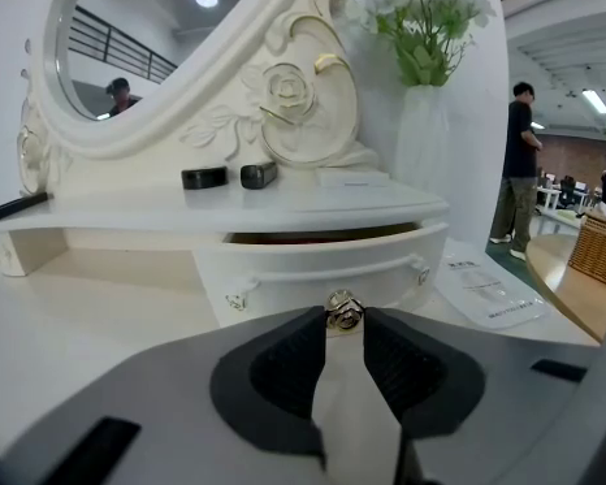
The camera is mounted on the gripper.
1. What's nearer the camera in this picture, the spot at (238, 308) or the spot at (346, 76)?
[A] the spot at (346, 76)
[B] the spot at (238, 308)
B
2. the depth at the spot at (230, 191)?
[A] 6.7 in
[B] 10.6 in
A
3. Find which of the spot at (351, 251) and the spot at (200, 107) lies farther from the camera.
[A] the spot at (351, 251)
[B] the spot at (200, 107)
B
4. How far away from the viewer does the spot at (250, 133) sit?
[A] 2.3 in
[B] 15.3 in
[C] 8.1 in
[D] 4.3 in
C
5. In this picture, how far from the camera is the spot at (242, 122)?
[A] 7.9 in
[B] 16.1 in
A
6. Find the distance between the spot at (351, 251) and the spot at (238, 308).
[A] 5.9 in
[B] 3.3 in
[C] 10.7 in
[D] 19.4 in
B
7. The spot at (250, 133) to the spot at (200, 107), how far?
[A] 1.6 in
[B] 2.7 in
B
